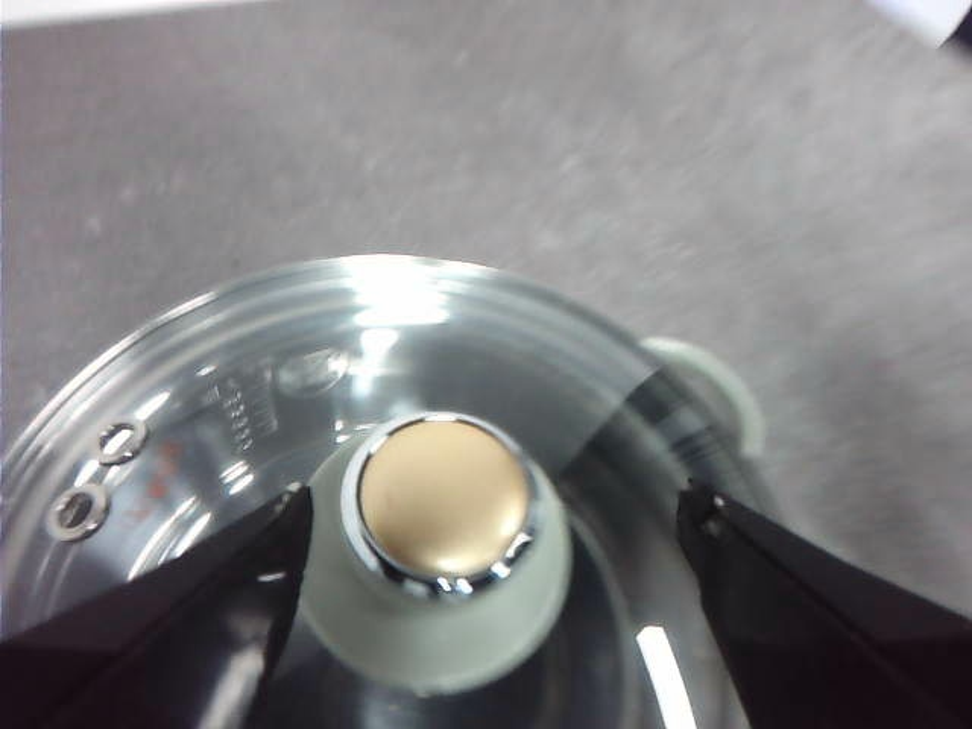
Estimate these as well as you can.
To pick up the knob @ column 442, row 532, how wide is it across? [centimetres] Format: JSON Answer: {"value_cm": 3.9}
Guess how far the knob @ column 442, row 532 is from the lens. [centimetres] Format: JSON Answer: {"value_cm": 15.6}
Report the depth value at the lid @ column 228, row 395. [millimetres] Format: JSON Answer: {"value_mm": 244}
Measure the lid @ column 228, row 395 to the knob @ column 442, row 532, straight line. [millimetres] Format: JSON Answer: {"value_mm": 124}
